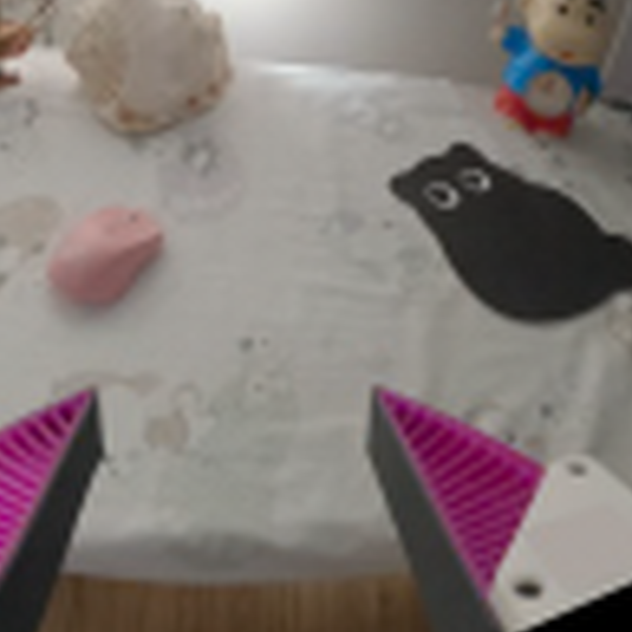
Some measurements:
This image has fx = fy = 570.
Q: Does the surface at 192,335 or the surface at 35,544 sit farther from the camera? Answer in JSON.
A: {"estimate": "surface at 192,335"}
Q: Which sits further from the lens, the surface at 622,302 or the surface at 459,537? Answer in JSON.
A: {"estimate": "surface at 622,302"}
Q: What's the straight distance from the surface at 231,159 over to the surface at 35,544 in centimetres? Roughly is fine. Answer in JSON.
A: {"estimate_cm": 51}
